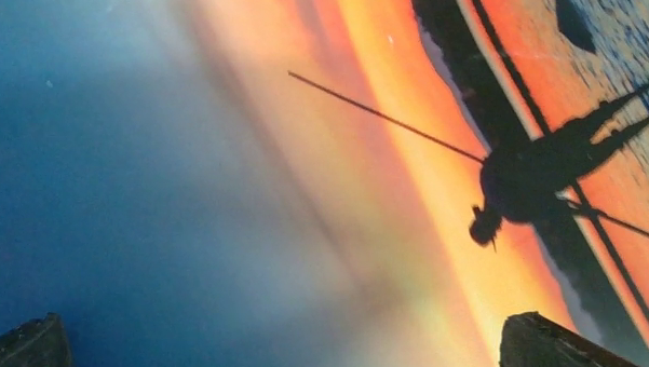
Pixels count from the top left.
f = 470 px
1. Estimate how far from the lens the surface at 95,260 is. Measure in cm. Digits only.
9.5
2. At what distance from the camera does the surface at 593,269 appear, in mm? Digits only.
137
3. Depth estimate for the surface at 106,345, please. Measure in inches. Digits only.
3.7
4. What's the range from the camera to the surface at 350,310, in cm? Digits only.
11.3
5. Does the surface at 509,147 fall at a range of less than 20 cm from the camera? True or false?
True
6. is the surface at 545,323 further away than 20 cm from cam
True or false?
False
